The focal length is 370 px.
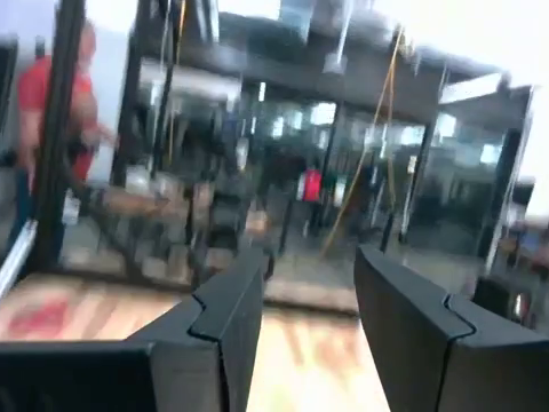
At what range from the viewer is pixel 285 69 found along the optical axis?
403.8cm

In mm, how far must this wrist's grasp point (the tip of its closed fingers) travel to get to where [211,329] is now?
52

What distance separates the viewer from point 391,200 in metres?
4.408

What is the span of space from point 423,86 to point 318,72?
1217 millimetres

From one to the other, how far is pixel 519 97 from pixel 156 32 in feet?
12.954

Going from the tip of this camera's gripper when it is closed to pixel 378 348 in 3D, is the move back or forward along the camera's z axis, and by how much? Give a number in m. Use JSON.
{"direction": "back", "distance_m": 0.019}

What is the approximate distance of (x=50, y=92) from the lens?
2.307ft

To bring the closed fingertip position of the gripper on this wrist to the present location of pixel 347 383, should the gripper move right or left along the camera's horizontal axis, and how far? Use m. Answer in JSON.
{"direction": "right", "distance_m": 0.109}

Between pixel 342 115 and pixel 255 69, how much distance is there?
3.551 ft

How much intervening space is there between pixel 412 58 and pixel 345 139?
3.791ft

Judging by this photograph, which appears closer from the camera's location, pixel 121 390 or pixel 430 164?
pixel 121 390

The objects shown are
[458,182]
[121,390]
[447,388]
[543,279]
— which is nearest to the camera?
[121,390]

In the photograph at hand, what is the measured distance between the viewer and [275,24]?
12.965ft

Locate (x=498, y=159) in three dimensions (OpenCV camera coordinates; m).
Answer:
(2.557, -0.529, 4.198)

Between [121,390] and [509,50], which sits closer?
[121,390]

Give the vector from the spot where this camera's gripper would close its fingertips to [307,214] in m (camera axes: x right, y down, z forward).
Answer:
(0.365, 0.080, 4.202)

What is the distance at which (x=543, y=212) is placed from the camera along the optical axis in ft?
12.511

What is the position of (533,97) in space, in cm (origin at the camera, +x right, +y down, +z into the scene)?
(277.6, -115.7, 390.9)

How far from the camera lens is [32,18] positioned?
3225 millimetres

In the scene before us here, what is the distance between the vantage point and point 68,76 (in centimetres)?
70.7

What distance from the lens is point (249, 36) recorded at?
12.971 feet

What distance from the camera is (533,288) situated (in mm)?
3273

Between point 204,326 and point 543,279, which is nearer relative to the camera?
point 204,326

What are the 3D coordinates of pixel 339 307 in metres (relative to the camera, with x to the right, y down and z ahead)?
(0.158, 0.246, 0.910)

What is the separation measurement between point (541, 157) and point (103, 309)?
4.499m

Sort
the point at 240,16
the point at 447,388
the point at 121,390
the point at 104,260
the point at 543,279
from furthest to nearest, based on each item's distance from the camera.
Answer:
the point at 240,16 > the point at 543,279 > the point at 104,260 > the point at 447,388 > the point at 121,390

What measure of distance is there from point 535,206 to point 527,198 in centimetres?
11.2
